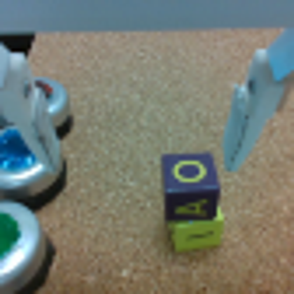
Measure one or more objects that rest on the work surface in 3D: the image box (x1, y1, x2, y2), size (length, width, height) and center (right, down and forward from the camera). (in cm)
yellow-green letter block: [168, 206, 224, 252], [4.0, 1.4, 3.3], [3.6, 6.3, 26.8] cm

